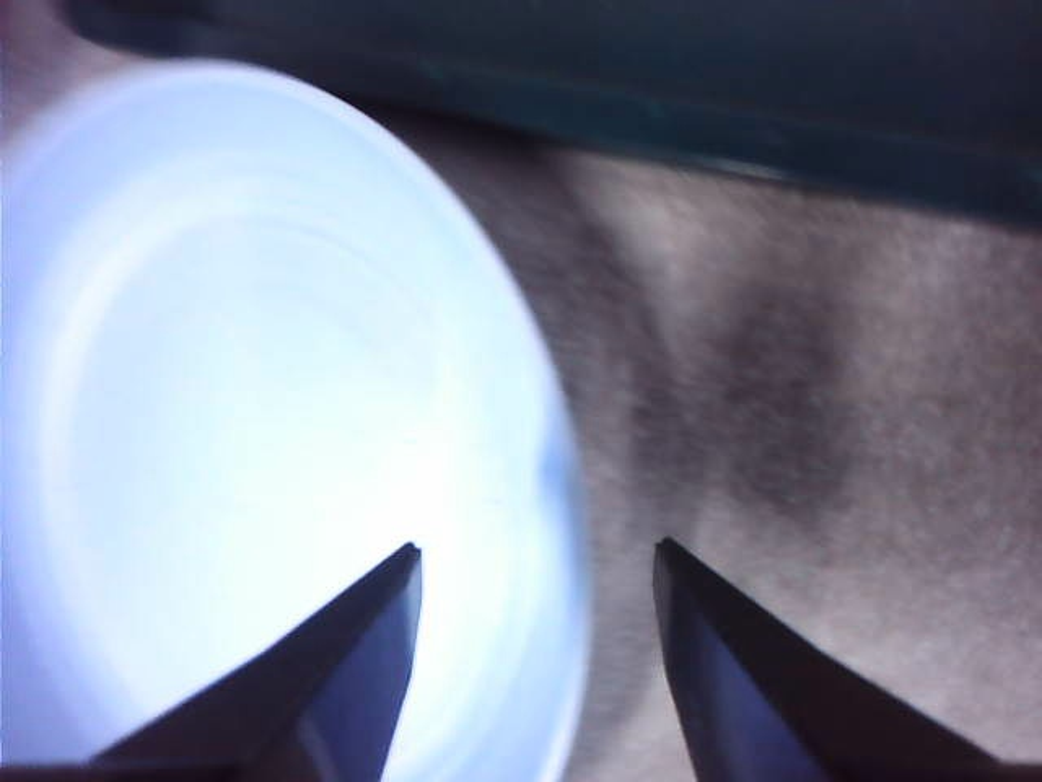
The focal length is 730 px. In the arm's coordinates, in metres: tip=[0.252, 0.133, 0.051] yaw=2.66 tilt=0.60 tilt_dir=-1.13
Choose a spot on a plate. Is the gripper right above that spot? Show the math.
Plate: at (280, 375)
Going straight down, the gripper lands at: (606, 532)
Error right in the picture ≈ -0.081 m
Error up in the picture ≈ 0.030 m
Picture right, in the arm's axes = (cos(yaw), sin(yaw)) = (cos(2.66), sin(2.66)) = (-0.886, 0.463)
Picture up, in the arm's axes = (-sin(yaw), cos(yaw)) = (-0.463, -0.886)
Move = error right * picture right + error up * picture up = -0.081 * (-0.886, 0.463) + 0.030 * (-0.463, -0.886) = (0.058, -0.064) m
New position = tip + move = (0.252, 0.133) + (0.058, -0.064) = (0.310, 0.069) m
Length of the move = sqrt(0.058^2 + (-0.064)^2) = 0.086 m
Lined up (within 0.02 m)? 0.086 >= 0.02, so no
